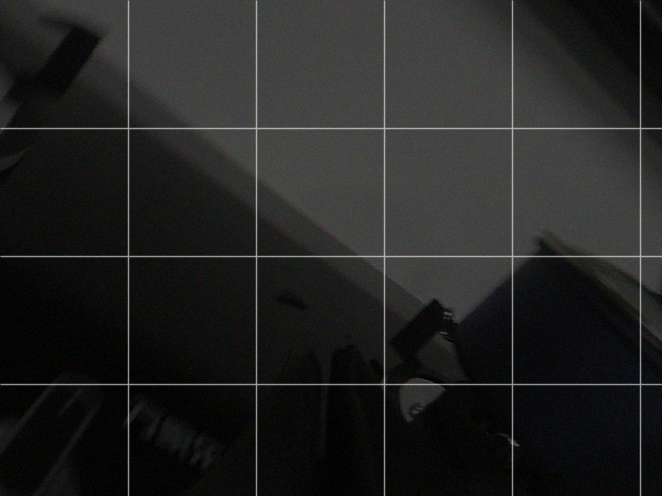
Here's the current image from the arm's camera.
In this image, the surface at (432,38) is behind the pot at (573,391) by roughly 9.1 inches.
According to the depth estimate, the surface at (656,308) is 12.5 inches from the camera.
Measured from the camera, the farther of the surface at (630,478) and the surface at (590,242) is the surface at (590,242).
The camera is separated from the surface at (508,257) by 24.6 inches.
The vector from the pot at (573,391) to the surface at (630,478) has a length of 1.9 inches.
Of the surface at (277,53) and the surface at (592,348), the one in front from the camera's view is the surface at (592,348).
